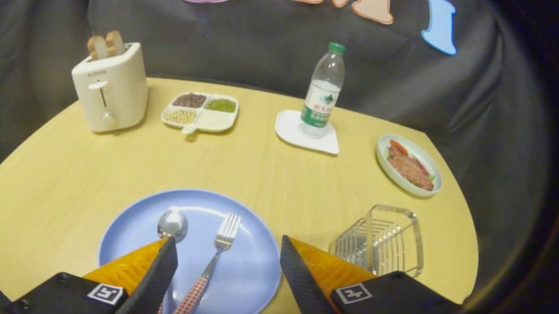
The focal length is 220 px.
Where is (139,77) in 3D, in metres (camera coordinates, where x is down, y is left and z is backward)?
(-0.206, 0.298, -0.372)

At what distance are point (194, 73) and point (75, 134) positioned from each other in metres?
0.456

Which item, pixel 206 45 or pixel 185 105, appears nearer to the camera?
pixel 185 105

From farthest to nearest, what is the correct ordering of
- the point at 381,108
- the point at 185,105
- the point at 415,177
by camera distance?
1. the point at 381,108
2. the point at 185,105
3. the point at 415,177

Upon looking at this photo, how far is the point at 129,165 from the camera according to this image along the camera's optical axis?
0.304 metres

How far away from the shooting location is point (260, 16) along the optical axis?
19.56 inches

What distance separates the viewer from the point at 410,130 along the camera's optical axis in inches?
26.15

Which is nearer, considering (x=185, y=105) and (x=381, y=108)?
(x=185, y=105)

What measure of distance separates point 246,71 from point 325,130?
1.136 feet

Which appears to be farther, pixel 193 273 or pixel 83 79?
pixel 83 79

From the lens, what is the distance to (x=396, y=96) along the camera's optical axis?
2.090ft

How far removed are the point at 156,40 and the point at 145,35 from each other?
0.170ft

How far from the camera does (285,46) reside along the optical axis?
570 mm

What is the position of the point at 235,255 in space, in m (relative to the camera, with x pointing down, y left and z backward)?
(0.138, 0.048, -0.235)

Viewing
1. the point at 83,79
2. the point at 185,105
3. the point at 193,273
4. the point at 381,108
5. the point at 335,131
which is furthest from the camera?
the point at 381,108

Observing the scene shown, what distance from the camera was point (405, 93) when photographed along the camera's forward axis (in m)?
0.623

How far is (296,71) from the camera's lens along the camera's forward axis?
630 millimetres

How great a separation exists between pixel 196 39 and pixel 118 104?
39.2cm

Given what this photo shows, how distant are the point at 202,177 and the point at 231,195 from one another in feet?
0.195

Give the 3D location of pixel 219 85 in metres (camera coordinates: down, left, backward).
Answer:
(-0.257, 0.175, -0.613)

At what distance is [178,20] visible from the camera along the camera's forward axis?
1.605 feet

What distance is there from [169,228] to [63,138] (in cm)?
38.0

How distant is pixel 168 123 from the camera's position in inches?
16.29
